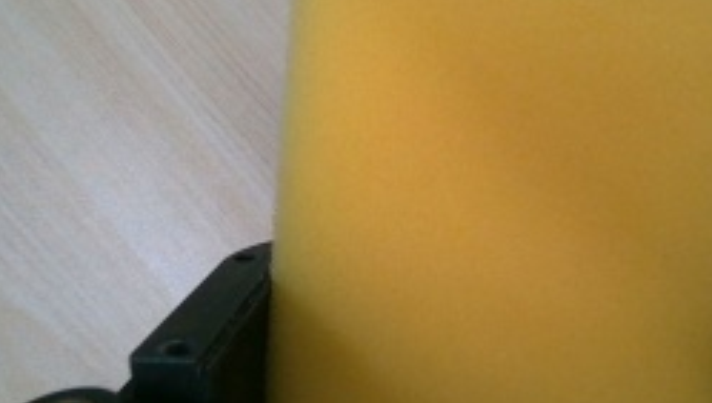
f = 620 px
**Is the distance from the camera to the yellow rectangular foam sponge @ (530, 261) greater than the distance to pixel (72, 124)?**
no

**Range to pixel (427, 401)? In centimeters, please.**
about 7.9 cm

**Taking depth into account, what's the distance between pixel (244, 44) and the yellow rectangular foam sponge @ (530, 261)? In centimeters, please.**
about 12.0 cm

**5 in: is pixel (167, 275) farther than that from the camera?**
yes

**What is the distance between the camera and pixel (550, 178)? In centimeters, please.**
about 7.8 cm

